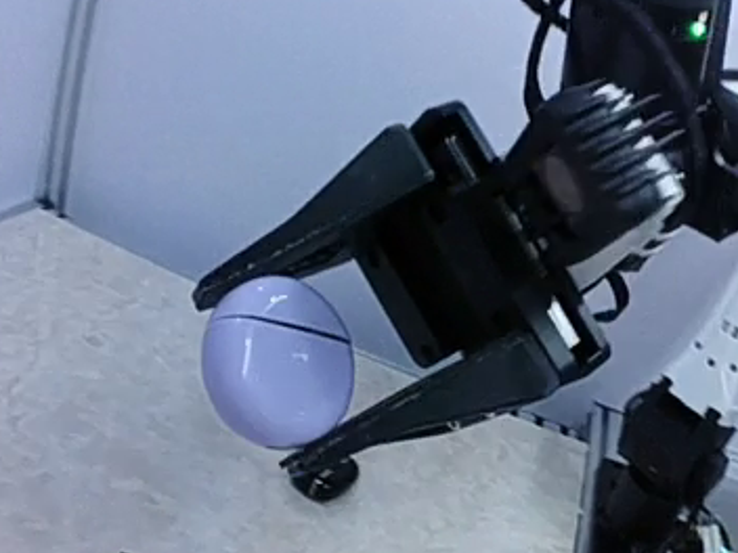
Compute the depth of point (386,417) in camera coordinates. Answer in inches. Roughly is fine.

8 inches

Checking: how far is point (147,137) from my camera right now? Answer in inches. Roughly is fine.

34 inches

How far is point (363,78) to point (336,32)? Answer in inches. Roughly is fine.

2 inches

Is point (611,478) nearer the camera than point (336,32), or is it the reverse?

Point (611,478)

